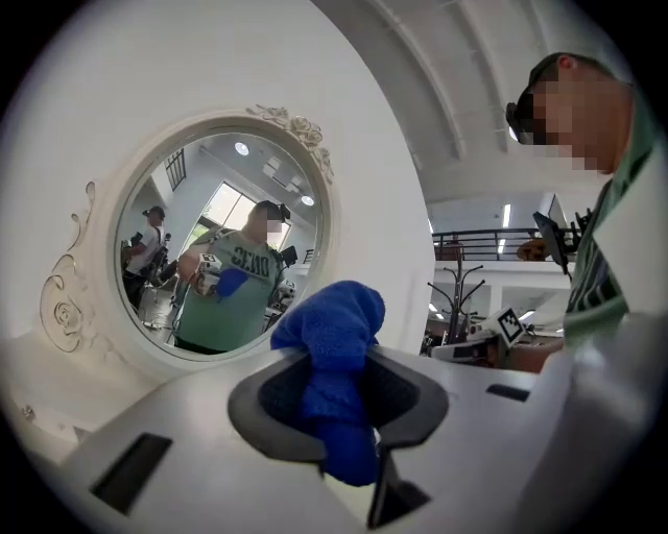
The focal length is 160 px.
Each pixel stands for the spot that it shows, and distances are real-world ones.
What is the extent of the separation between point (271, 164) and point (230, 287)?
0.341 m

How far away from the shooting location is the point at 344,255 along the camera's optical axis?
22.28 inches

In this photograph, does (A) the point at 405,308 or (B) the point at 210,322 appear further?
(A) the point at 405,308

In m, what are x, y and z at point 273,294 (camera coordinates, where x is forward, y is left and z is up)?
(0.384, 0.153, -0.070)

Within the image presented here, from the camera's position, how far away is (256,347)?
0.323m

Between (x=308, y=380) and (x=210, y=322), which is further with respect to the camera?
(x=210, y=322)

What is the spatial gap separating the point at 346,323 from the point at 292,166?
0.473 meters

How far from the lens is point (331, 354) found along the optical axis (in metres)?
0.084

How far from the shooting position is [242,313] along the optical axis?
1.095ft

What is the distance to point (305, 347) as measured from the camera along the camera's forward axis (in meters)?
0.094

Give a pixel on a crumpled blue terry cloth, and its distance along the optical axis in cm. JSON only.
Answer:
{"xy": [331, 312], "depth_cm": 9.6}

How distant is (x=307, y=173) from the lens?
427mm

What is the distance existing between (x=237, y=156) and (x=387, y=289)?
82.6cm

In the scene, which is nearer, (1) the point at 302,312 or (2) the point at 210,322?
(1) the point at 302,312

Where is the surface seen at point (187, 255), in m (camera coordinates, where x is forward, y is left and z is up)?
(0.260, 0.307, 0.025)

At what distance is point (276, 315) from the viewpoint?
14.95 inches

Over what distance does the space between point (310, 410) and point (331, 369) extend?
0.026 m

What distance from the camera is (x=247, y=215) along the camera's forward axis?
34.7cm
